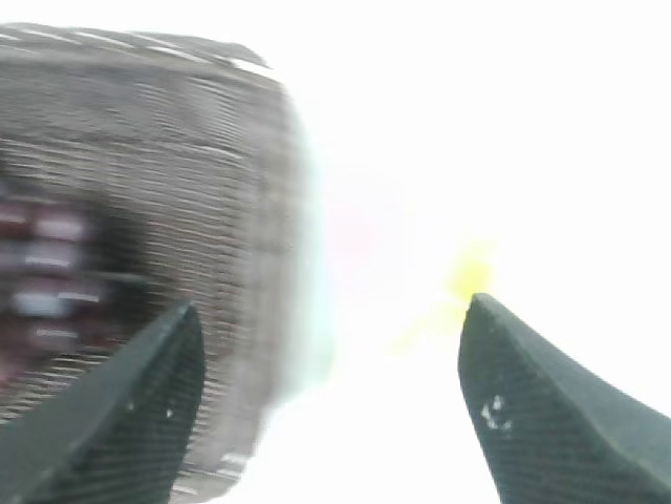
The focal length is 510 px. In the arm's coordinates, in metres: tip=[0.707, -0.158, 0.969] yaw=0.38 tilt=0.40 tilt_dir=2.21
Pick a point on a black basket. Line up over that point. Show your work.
Black basket: at (189, 159)
Going straight down, the gripper lands at: (360, 265)
Gap right in the picture: about -0.097 m
Gap up in the picture: about 0.061 m
Picture right, in the arm's axes = (cos(yaw), sin(yaw)) = (cos(0.38), sin(0.38)) = (0.929, 0.371)
Picture up, in the arm's axes = (-sin(yaw), cos(yaw)) = (-0.371, 0.929)
Move = gap right * picture right + gap up * picture up = -0.097 * (0.929, 0.371) + 0.061 * (-0.371, 0.929) = (-0.113, 0.021) m
Goal = tip + move = (0.707, -0.158) + (-0.113, 0.021) = (0.594, -0.137) m
Length of the move = sqrt((-0.113)^2 + 0.021^2) = 0.115 m
Lined up before moving (within 0.02 m)? 0.115 >= 0.02, so no
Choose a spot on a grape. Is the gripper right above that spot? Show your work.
Grape: at (42, 264)
Going straight down, the gripper lands at: (360, 265)
Gap right in the picture: about -0.168 m
Gap up in the picture: about 0.003 m
Picture right, in the arm's axes = (cos(yaw), sin(yaw)) = (cos(0.38), sin(0.38)) = (0.929, 0.371)
Picture up, in the arm's axes = (-sin(yaw), cos(yaw)) = (-0.371, 0.929)
Move = gap right * picture right + gap up * picture up = -0.168 * (0.929, 0.371) + 0.003 * (-0.371, 0.929) = (-0.157, -0.060) m
Goal = tip + move = (0.707, -0.158) + (-0.157, -0.060) = (0.550, -0.218) m
Length of the move = sqrt((-0.157)^2 + (-0.060)^2) = 0.168 m
Lined up (within 0.02 m)? 0.168 >= 0.02, so no
